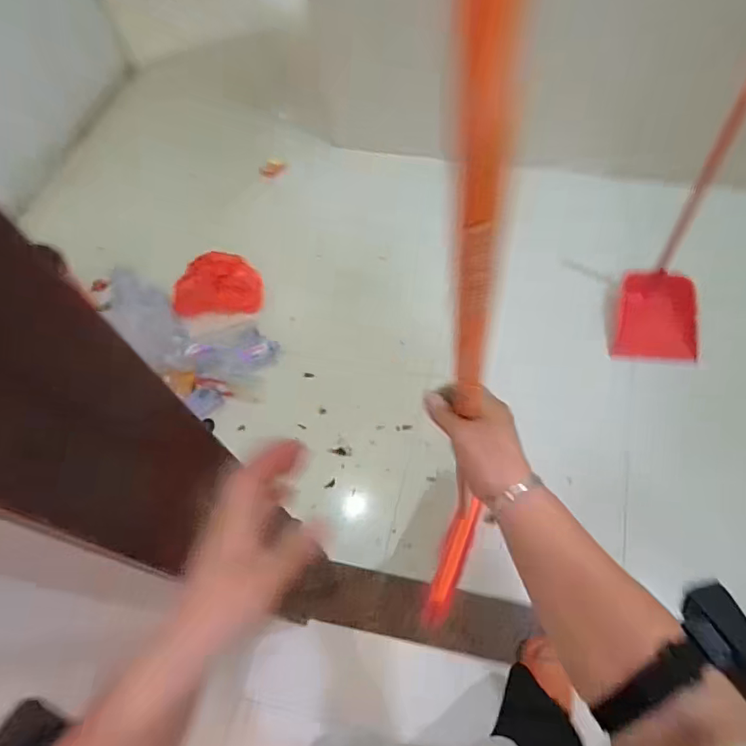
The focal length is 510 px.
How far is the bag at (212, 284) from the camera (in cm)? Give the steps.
Endpoints: (173, 286), (264, 286)
Real span ≈ 30.6 cm
Apparent span = 264 - 173 = 91 px
Distance = focal length · real span / apparent span = 510 · 30.6 / 91 = 171.5 cm
